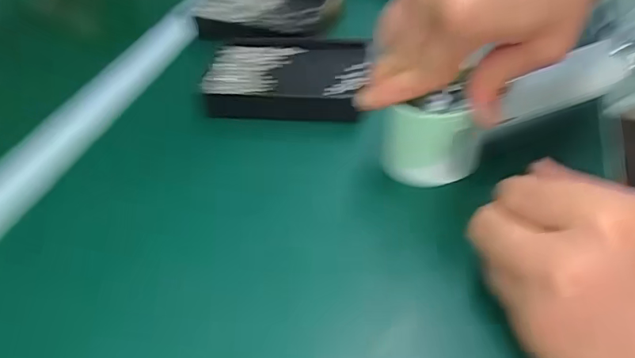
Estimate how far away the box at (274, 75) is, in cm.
41.2
